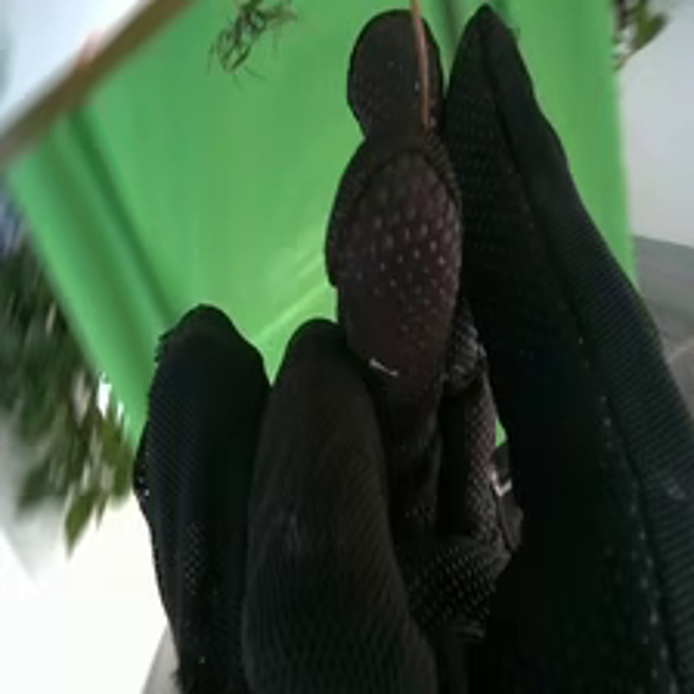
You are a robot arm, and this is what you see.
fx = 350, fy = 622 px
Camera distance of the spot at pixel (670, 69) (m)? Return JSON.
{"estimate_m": 2.480}

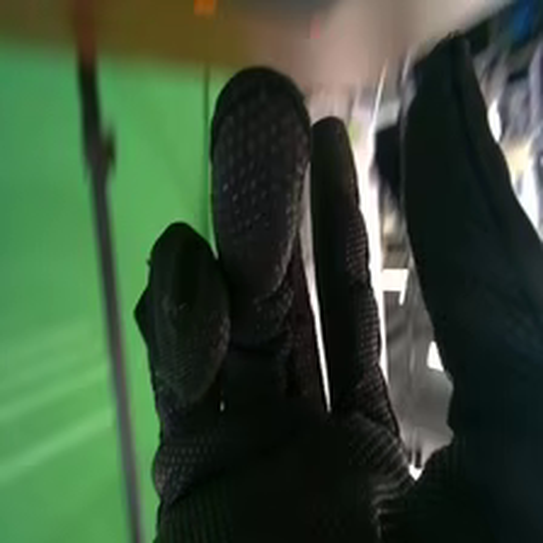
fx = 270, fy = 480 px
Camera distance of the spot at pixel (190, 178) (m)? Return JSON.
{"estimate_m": 1.224}

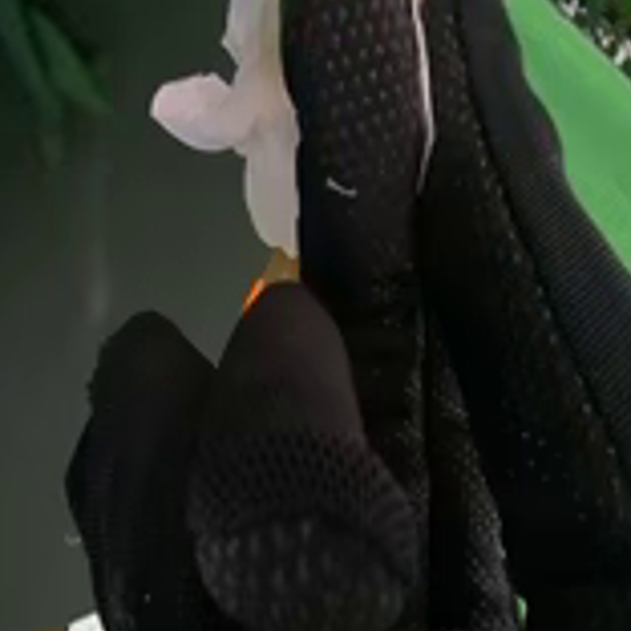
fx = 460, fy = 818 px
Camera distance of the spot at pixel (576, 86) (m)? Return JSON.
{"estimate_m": 1.279}

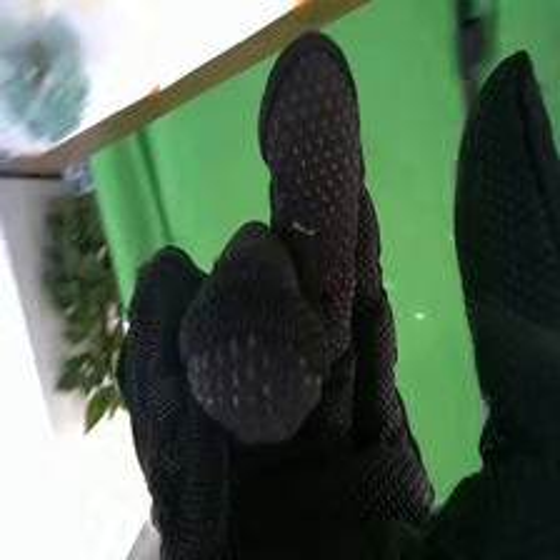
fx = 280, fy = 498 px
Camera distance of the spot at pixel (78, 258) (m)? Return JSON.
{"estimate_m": 2.481}

